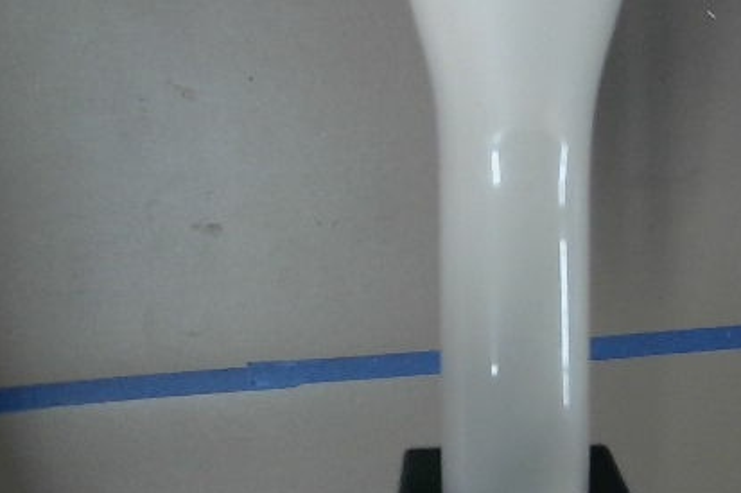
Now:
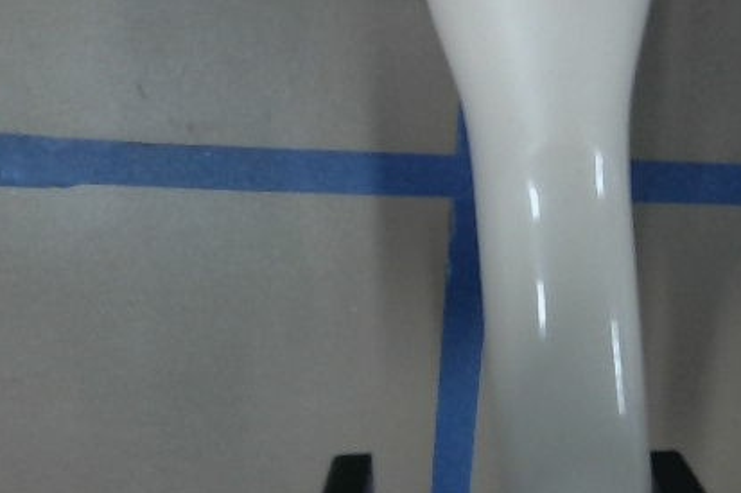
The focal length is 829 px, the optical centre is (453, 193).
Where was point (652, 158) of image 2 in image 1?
[643, 336]
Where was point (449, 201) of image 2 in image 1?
hidden
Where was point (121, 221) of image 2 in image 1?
[325, 403]
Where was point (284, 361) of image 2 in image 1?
hidden
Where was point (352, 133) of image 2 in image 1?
hidden
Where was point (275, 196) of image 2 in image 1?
[416, 380]
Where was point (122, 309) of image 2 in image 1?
[327, 453]
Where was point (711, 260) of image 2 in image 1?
[687, 391]
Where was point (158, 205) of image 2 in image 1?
[347, 392]
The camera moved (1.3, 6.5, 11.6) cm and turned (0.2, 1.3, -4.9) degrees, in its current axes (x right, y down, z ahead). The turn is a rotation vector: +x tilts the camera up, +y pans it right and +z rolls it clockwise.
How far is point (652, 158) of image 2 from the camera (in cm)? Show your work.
Same point in image 1: (643, 336)
Lens distortion: small
Corrected for the turn = (643, 336) rotated by (-0.2, -1.3, 4.9) degrees = (610, 353)
Disparity in y = 353 - 158 = 195 px
Pixels from centre = 353 - 193 = 160 px
Depth = (focal length · move down - pixels from centre · move ahead) / disparity = (829 · 6.5 - 160 · 11.6) / 195 = (5388.5 - 1856) / 195 = 3532.5 / 195 = 18.1 cm
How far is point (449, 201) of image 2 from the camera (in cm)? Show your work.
Same point in image 1: hidden, so can't triangulate
Estimated depth ≈ 18.2 cm
